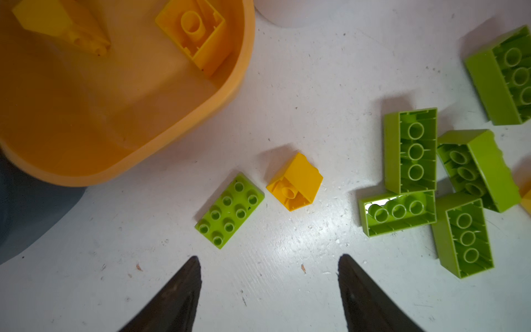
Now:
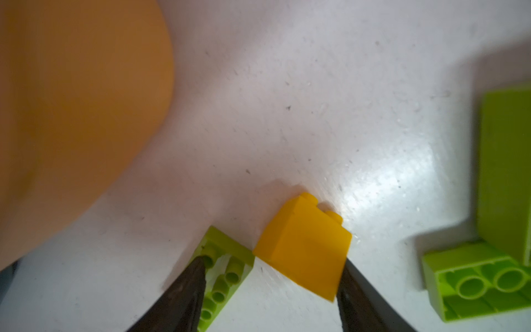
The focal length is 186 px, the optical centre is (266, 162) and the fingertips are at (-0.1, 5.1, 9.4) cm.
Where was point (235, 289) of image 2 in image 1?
[253, 209]
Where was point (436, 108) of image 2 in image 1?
[365, 119]
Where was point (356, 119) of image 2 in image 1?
[329, 119]
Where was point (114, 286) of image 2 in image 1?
[157, 213]
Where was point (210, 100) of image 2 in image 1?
[255, 96]
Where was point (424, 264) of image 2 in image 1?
[360, 205]
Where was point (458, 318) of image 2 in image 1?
[375, 234]
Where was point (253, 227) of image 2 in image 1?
[265, 175]
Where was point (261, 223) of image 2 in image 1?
[270, 173]
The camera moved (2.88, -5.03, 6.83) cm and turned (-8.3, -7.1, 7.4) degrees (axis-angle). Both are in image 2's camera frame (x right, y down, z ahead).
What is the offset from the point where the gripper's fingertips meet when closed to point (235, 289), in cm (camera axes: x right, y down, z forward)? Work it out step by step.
Same point in image 1: (253, 209)
Lens distortion: small
With the camera's turn undone = (253, 209) rotated by (8.3, 7.1, -7.4) degrees = (280, 181)
Parallax in y = 181 - 289 = -108 px
Pixels from centre = 181 - 162 = 19 px
Depth = (focal length * move down - pixels from centre * move ahead) / parallax = (186 * (-5.03) - 19 * 6.83) / (-108) = (-935.58 - 129.77) / (-108) = -1065.35 / (-108) = 9.9 cm
Right of the camera ≈ -1.7 cm
Down from the camera ≈ 6.3 cm
From the fingertips = (right, down, depth) - fingertips = (-1.7, 6.3, 9.9) - (-0.1, 5.1, 9.4) = (-1.6, 1.2, 0.5) cm
Between the fingers? maybe
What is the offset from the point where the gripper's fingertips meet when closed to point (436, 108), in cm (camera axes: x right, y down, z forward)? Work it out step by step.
Same point in image 1: (365, 119)
Lens distortion: small
With the camera's turn undone = (365, 119) rotated by (8.3, 7.1, -7.4) degrees = (394, 69)
Parallax in x = 394 - 436 = -42 px
Pixels from centre = 394 - 266 = 128 px
Depth = (focal length * move right - pixels from centre * move ahead) / parallax = (186 * 2.88 - 128 * 6.83) / (-42) = (535.68 - 874.24) / (-42) = -338.56 / (-42) = 8.1 cm
Right of the camera = (x - centre x) * depth / focal length = (436 - 266) * 8.1 / 186 = 7.4 cm
Down from the camera = (y - centre y) * depth / focal length = (108 - 162) * 8.1 / 186 = -2.4 cm
From the fingertips = (right, down, depth) - fingertips = (7.4, -2.4, 8.1) - (-0.1, 5.1, 9.4) = (7.5, -7.5, -1.3) cm
Between the fingers? no
